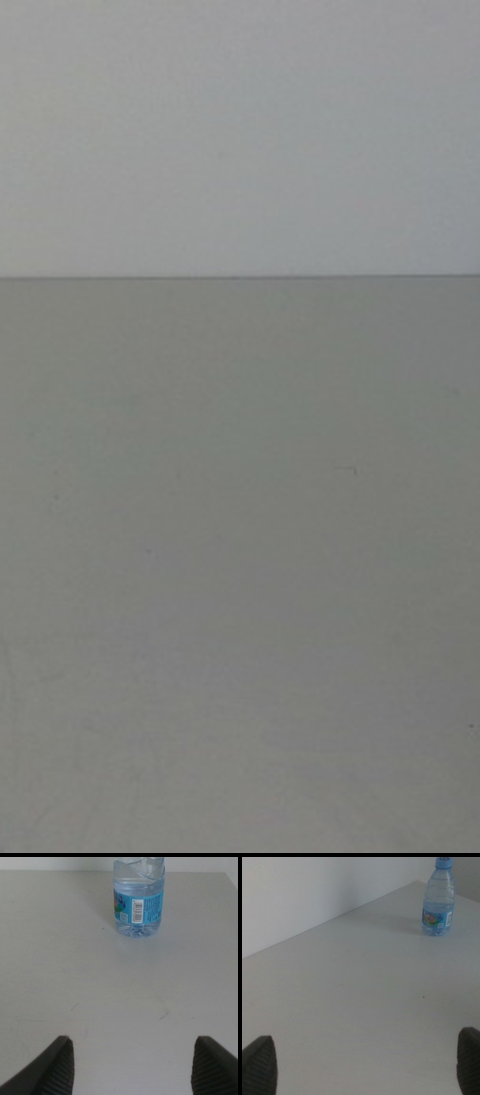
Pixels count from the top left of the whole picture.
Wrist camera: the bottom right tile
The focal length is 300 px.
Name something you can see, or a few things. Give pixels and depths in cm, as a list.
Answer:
- bottle (438, 900): 61.8 cm

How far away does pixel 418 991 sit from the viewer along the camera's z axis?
1.752 feet

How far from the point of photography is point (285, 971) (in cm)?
59.3

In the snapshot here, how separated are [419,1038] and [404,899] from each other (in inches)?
18.32

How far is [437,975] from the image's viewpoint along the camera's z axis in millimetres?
566

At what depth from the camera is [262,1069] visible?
4.06 inches

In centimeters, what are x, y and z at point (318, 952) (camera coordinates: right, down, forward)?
(-8.9, -5.0, 63.6)

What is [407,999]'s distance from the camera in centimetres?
52.1

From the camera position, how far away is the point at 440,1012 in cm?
49.5

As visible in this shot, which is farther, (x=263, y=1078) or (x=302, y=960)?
(x=302, y=960)

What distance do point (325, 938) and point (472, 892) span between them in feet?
1.59

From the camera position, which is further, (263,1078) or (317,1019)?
(317,1019)

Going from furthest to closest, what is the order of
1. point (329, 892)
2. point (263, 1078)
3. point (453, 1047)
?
point (329, 892)
point (453, 1047)
point (263, 1078)

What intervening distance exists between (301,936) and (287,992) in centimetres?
18.5

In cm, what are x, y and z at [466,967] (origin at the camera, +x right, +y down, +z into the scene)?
(20.3, -1.6, 58.0)

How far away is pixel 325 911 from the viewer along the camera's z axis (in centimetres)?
71.5

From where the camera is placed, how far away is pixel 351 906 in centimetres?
76.6

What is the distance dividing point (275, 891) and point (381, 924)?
0.25 meters
